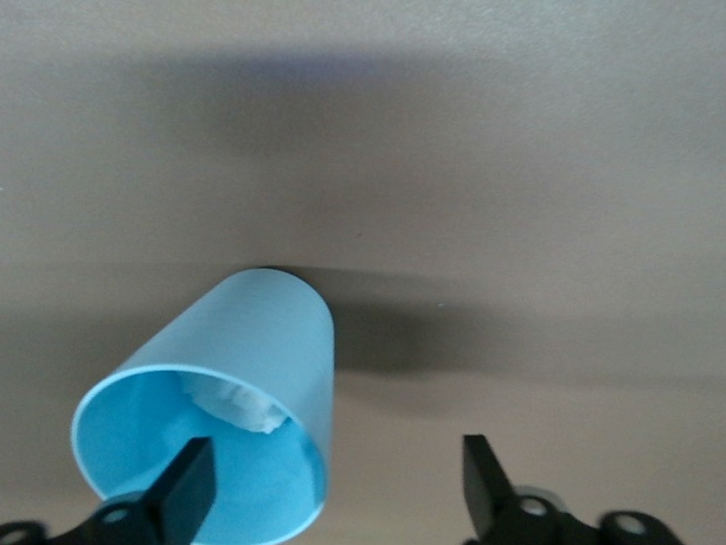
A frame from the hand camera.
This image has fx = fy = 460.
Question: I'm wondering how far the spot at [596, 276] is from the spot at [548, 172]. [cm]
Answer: 4.9

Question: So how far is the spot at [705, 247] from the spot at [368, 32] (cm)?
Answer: 15.0

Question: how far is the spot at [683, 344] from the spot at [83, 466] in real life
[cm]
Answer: 23.3

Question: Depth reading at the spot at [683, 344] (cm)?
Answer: 19.3

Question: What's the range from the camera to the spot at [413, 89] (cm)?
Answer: 15.9

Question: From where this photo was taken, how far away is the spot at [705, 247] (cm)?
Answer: 17.4

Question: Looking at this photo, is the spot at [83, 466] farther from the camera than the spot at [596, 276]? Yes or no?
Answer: No

